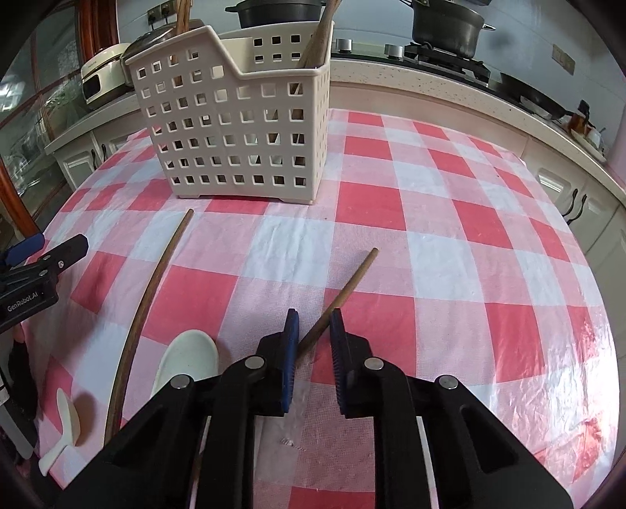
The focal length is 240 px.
The basket at column 235, row 129 lies at roughly 15 cm from the camera.
The estimated depth of the brown chopstick at column 344, row 292 from the camera is 15 cm.
The photo places the checked cloth at column 450, row 255 at a depth of 16 cm.
The range offset of the point at column 360, row 162 beyond the point at column 293, row 169 is 7 cm.
Checking the point at column 348, row 259 against the point at column 504, row 202, the one with less depth is the point at column 348, row 259.
The real-world distance between the checked cloth at column 450, row 255 and the brown chopstick at column 344, row 292 is approximately 9 cm.
From the look of it, the point at column 288, row 137 is 15 cm from the camera.
The point at column 148, row 156 lies at roughly 29 cm from the camera.
